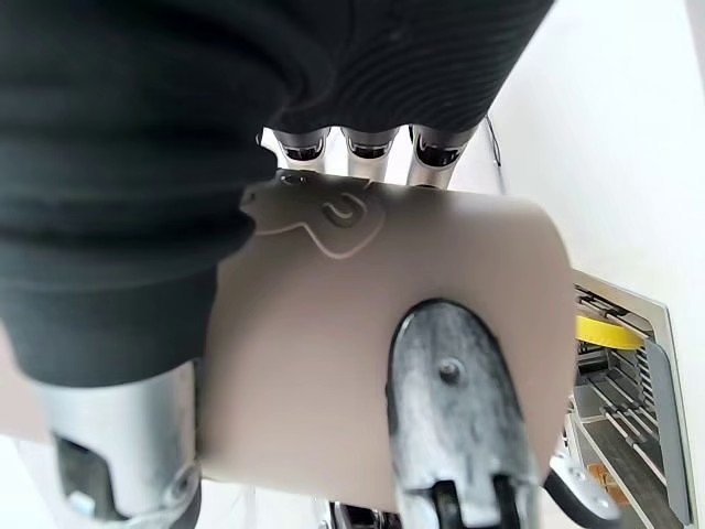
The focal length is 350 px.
Tell me the distance between the camera and point column 514, row 257. Tell me briefly.

Its depth is about 3.5 inches.

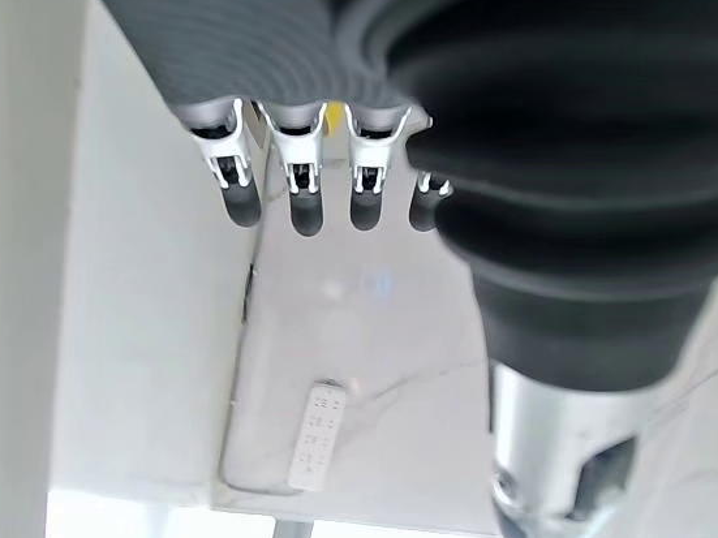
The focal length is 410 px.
Tell me the distance between the camera and point column 446, row 311. Tell me briefly.

Its depth is about 31.0 inches.

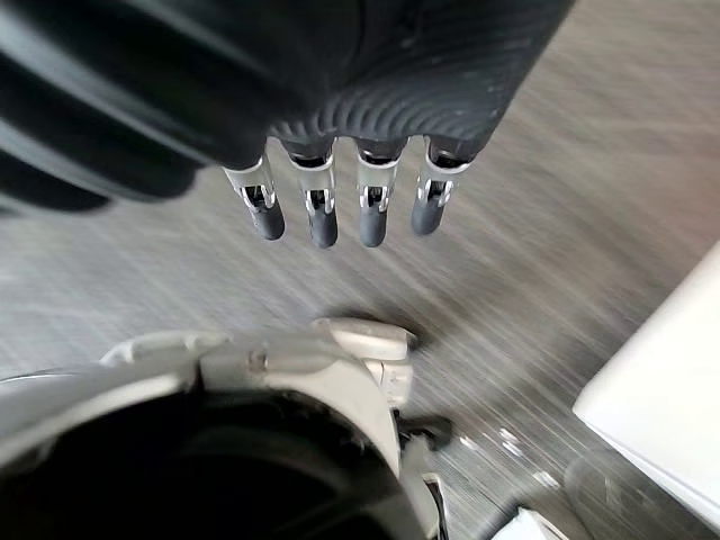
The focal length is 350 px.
Tell me the distance between the camera and point column 320, row 144. Tell me briefly.

Its depth is about 4.9 inches.

